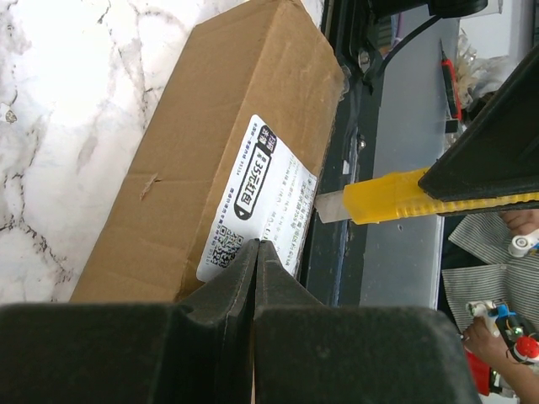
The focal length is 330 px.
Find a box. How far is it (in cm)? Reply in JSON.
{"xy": [257, 73], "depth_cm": 14.5}
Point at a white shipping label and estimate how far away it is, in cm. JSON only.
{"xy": [266, 201], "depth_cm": 15.5}
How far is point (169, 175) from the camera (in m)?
0.15
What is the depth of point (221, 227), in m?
0.13
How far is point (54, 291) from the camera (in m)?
0.15
